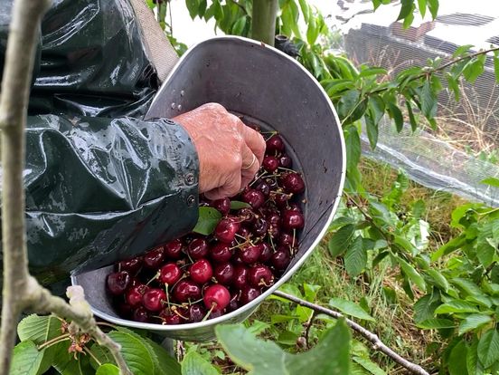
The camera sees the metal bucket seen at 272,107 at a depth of 0.910 m.
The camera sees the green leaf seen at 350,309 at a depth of 0.874 m.
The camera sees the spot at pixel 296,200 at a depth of 0.896 m.
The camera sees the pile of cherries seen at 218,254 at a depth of 0.823 m.
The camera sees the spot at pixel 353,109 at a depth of 0.995 m.
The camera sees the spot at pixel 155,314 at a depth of 0.791 m.
